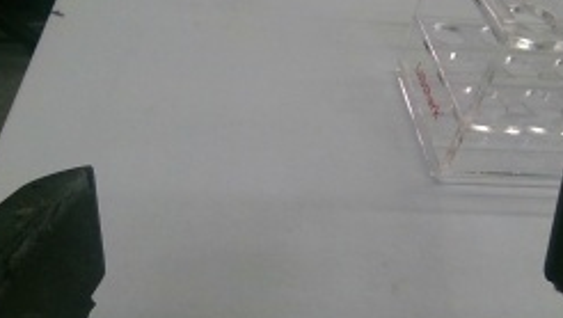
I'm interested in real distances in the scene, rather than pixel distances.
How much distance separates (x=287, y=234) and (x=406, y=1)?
0.20 meters

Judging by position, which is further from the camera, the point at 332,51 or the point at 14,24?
the point at 14,24

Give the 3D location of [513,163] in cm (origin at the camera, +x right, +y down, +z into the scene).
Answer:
(10.2, 0.2, 21.9)

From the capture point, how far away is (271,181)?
0.20 metres

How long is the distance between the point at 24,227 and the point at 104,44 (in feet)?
0.69

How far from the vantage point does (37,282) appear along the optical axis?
6.8cm

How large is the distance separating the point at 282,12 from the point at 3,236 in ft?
0.83

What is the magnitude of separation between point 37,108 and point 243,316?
0.446 ft

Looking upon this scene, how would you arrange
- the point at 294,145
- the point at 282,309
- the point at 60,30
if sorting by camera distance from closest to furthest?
the point at 282,309
the point at 294,145
the point at 60,30

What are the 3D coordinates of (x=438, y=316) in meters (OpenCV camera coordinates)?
(0.054, 0.054, 0.169)

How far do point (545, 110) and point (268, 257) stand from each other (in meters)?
0.13

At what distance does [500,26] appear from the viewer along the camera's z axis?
17.3cm

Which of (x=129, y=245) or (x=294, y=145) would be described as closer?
(x=129, y=245)

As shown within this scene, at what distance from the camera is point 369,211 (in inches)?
7.84

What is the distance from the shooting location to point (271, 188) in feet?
0.66

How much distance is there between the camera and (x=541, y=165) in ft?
0.72

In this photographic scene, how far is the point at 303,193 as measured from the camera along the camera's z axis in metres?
0.20

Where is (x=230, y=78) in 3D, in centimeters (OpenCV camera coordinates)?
(-2.6, -4.0, 25.0)

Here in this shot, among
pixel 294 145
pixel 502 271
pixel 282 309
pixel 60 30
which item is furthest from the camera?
pixel 60 30

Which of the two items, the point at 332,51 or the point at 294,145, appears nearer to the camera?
the point at 294,145

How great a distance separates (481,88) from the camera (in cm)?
18.2

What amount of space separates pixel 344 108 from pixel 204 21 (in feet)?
0.33

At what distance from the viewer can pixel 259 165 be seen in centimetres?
21.0
